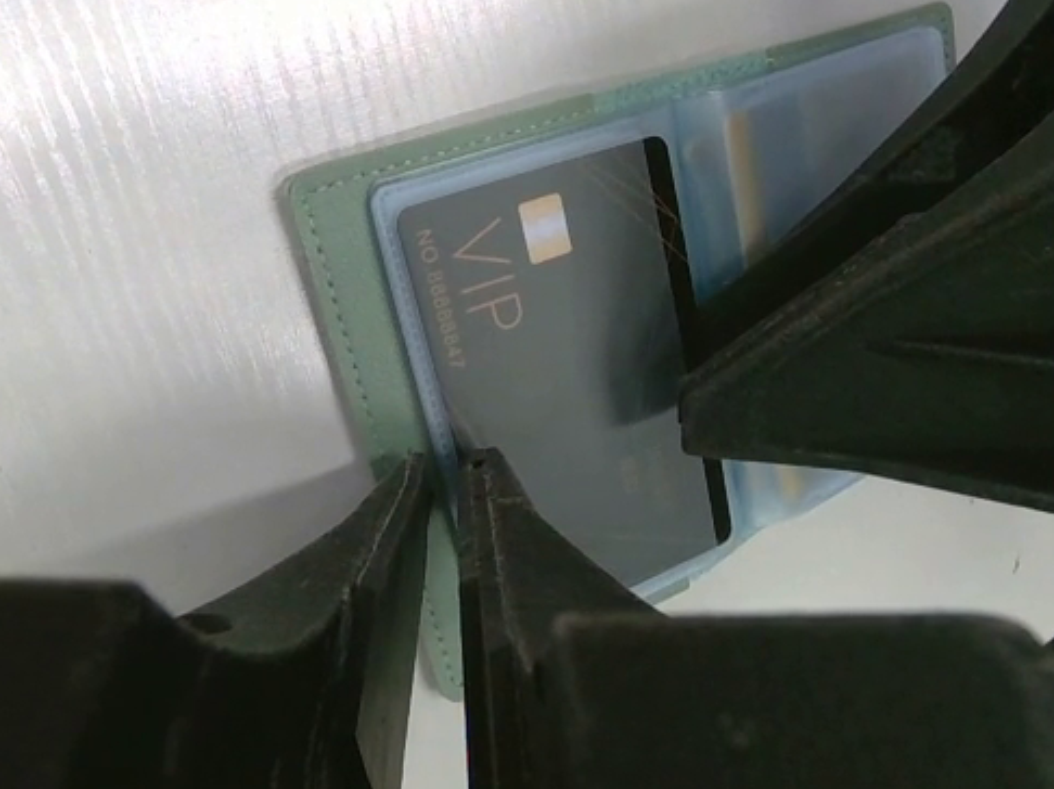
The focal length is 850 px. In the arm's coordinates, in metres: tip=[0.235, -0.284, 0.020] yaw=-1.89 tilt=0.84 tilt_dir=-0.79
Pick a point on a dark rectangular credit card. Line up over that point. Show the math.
Dark rectangular credit card: at (549, 269)
Going straight down, the gripper lands at: (436, 466)
Offset right in the picture ≈ 0.021 m
Offset up in the picture ≈ 0.034 m
Picture right, in the arm's axes = (cos(yaw), sin(yaw)) = (cos(-1.89), sin(-1.89)) = (-0.314, -0.949)
Picture up, in the arm's axes = (-sin(yaw), cos(yaw)) = (0.949, -0.314)
Move = offset right * picture right + offset up * picture up = 0.021 * (-0.314, -0.949) + 0.034 * (0.949, -0.314) = (0.026, -0.031) m
Goal = tip + move = (0.235, -0.284) + (0.026, -0.031) = (0.261, -0.315) m
Distance to move = sqrt(0.026^2 + (-0.031)^2) = 0.040 m
Lined up before the move (within 0.02 m)? 0.040 >= 0.02, so no
